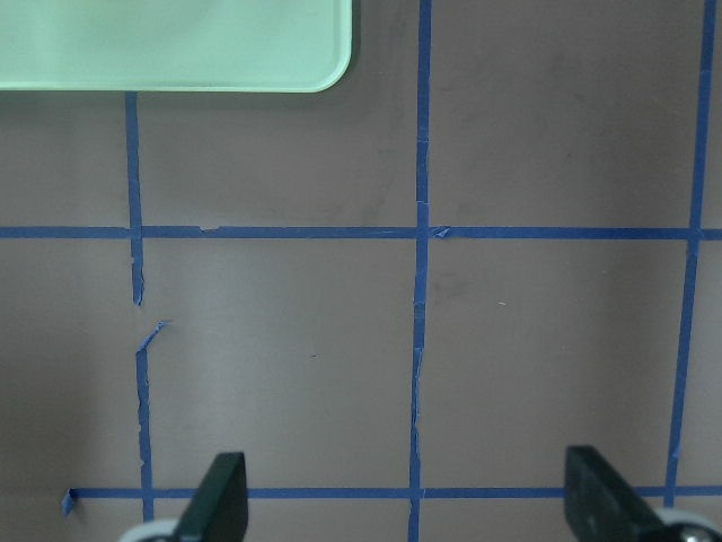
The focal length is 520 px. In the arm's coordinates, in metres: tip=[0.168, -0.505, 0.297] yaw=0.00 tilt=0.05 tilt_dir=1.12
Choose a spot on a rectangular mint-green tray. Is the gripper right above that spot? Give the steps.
Rectangular mint-green tray: pixel (241, 45)
Where the gripper would land: (373, 318)
Gap right in the picture ~ -0.102 m
Gap up in the picture ~ 0.225 m
Picture right, in the arm's axes = (cos(yaw), sin(yaw)) = (cos(0.00), sin(0.00)) = (1.000, 0.000)
Picture up, in the arm's axes = (-sin(yaw), cos(yaw)) = (0.000, 1.000)
Move = gap right * picture right + gap up * picture up = -0.102 * (1.000, 0.000) + 0.225 * (0.000, 1.000) = (-0.102, 0.225) m
Goal = tip + move = (0.168, -0.505) + (-0.102, 0.225) = (0.066, -0.280) m
Length of the move = sqrt((-0.102)**2 + 0.225**2) = 0.247 m
Lined up (within 0.02 m)? 0.247 >= 0.02, so no
